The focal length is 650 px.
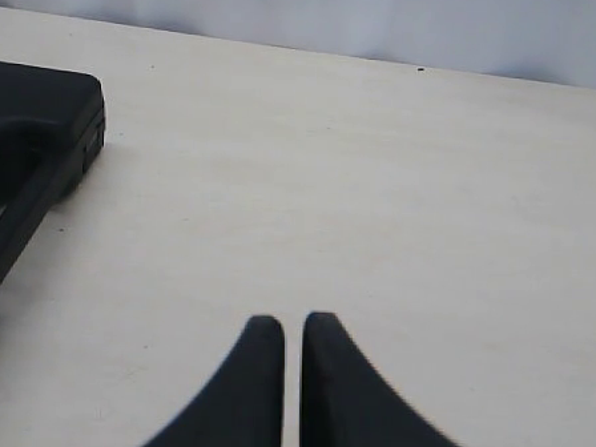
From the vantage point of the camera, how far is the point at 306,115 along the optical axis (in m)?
0.554

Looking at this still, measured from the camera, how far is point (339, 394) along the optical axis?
0.285ft

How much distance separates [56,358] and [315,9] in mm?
435

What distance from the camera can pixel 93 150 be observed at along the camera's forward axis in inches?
17.55

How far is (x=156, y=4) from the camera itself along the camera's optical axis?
0.641 m

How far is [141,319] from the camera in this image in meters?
0.352

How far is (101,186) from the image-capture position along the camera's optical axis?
0.437m

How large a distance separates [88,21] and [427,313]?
0.453 metres

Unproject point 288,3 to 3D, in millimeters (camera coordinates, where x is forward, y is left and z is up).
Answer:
(631, 10, 213)

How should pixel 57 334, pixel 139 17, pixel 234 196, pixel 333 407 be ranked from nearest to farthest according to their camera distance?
pixel 333 407, pixel 57 334, pixel 234 196, pixel 139 17

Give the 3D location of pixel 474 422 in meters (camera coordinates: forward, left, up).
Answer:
(0.333, -0.087, -0.098)

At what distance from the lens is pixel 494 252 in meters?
0.443

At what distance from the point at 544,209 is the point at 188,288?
0.904ft

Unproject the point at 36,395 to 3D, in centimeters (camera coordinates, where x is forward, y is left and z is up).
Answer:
(30.8, 12.3, -8.1)

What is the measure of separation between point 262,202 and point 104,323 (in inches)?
5.75

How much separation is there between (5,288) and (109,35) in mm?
343

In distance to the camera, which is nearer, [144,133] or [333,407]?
[333,407]

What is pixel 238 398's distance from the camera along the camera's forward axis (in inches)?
3.35

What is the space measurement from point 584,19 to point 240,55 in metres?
0.325

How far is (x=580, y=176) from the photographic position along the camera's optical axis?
54.0 centimetres

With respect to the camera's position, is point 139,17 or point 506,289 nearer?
point 506,289

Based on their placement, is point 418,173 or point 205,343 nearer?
point 205,343

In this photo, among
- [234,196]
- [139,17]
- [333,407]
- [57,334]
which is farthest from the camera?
[139,17]
